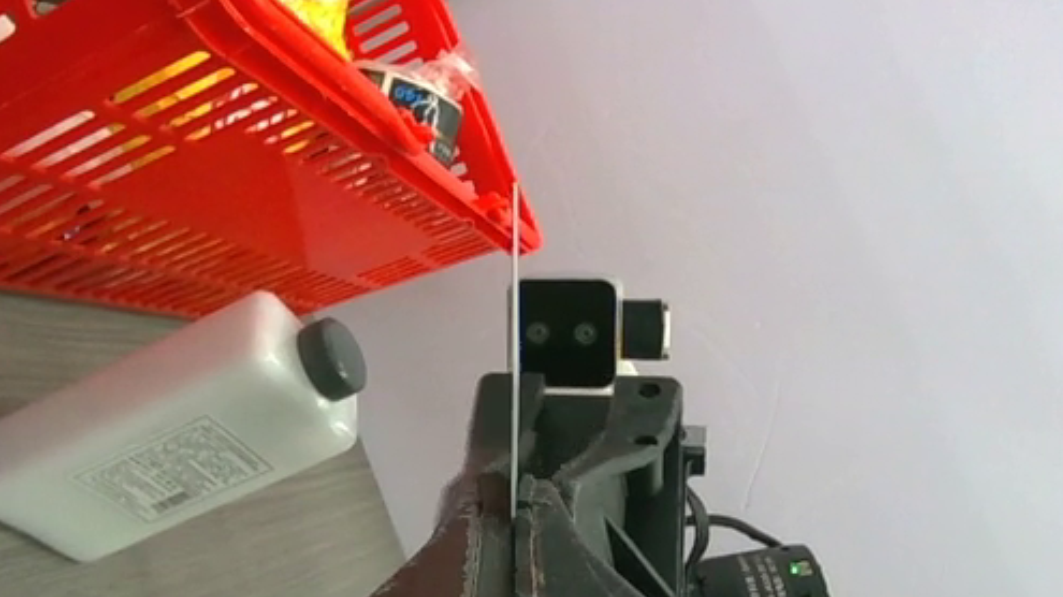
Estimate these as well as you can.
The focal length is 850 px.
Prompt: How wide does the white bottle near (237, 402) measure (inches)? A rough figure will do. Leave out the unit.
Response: 3

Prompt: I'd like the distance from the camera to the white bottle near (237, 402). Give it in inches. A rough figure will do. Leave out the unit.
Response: 14

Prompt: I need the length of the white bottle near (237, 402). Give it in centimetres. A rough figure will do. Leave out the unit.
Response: 18

